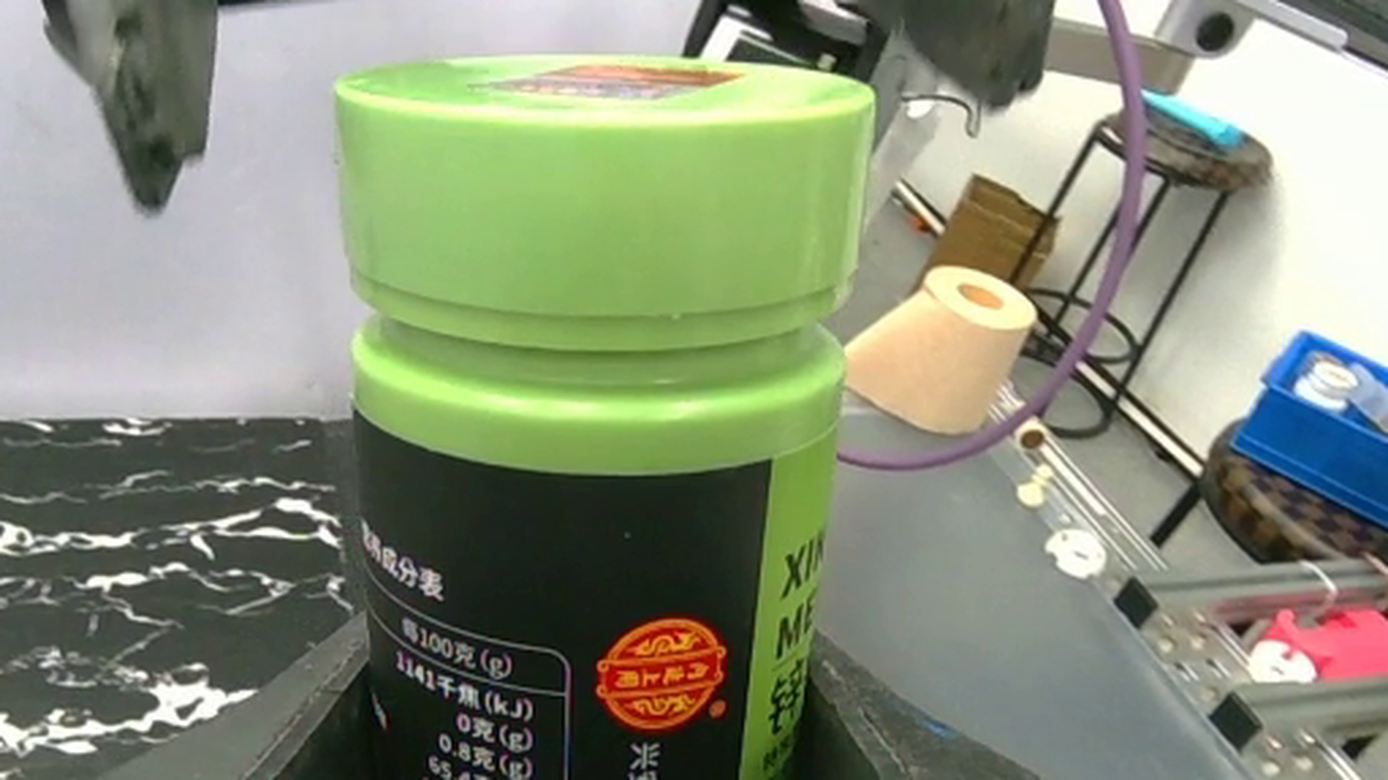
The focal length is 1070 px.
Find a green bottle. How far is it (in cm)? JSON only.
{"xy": [604, 245], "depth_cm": 7.9}
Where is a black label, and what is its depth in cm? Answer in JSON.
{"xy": [560, 618], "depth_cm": 9.3}
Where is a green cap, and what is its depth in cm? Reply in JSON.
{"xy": [531, 199], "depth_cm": 7.8}
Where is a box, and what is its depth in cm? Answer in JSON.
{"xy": [1340, 457], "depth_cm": 111.1}
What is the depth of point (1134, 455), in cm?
246.2
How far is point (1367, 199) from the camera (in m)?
2.095
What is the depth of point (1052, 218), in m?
2.657
